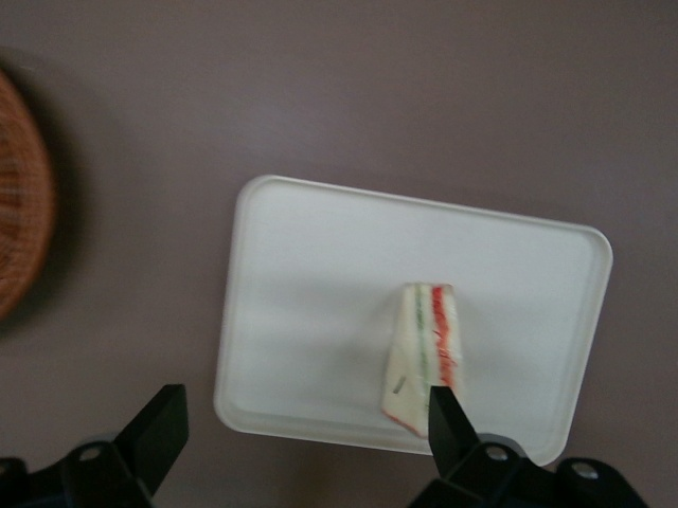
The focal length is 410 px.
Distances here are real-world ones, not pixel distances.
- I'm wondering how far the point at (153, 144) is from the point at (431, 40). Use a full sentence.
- The segment joining the point at (431, 40) and the point at (153, 144) has a length of 28.2 cm.
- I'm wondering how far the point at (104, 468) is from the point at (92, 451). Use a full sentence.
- The segment joining the point at (92, 451) and the point at (104, 468) has a length of 0.9 cm.
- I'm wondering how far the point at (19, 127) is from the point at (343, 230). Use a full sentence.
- The segment joining the point at (343, 230) and the point at (19, 127) has a length of 28.8 cm.
